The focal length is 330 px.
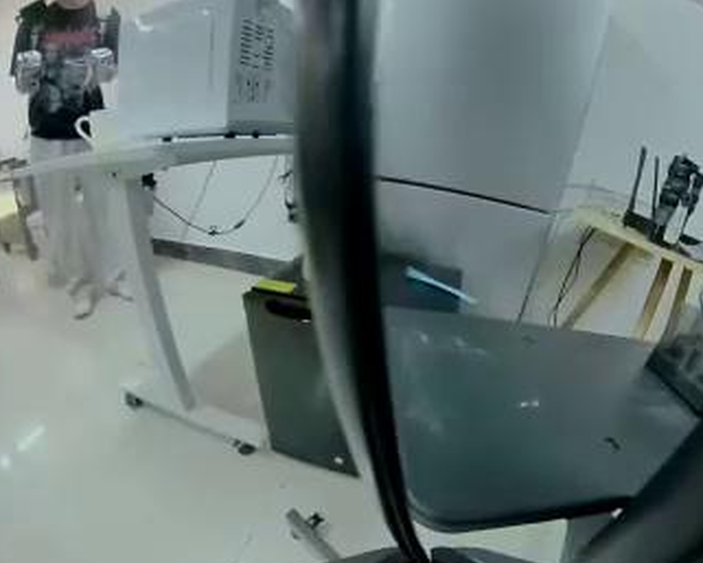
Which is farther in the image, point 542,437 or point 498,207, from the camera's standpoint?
point 498,207

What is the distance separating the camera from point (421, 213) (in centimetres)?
91.0

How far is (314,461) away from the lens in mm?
822

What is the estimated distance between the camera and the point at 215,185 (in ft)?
6.416

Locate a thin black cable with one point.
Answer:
[228, 228]

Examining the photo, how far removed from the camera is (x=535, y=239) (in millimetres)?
870

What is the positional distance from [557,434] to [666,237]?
67.7 cm

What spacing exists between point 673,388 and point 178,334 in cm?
157.4

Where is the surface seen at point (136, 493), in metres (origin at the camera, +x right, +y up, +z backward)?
(-0.598, -0.505, -0.708)

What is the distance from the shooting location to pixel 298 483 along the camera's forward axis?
0.750 m

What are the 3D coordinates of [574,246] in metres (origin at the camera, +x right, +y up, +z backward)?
(0.785, 0.167, -1.046)

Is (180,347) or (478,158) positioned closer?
(478,158)

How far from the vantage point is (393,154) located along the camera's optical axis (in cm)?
87.4

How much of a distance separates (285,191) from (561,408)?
5.865 ft

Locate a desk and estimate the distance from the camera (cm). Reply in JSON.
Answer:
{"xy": [150, 152], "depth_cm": 52.5}

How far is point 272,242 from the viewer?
1.948 m

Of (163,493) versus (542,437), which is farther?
(163,493)

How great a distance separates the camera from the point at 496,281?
939 mm

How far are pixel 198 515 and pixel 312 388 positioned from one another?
1.425ft

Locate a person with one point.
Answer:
(62, 64)
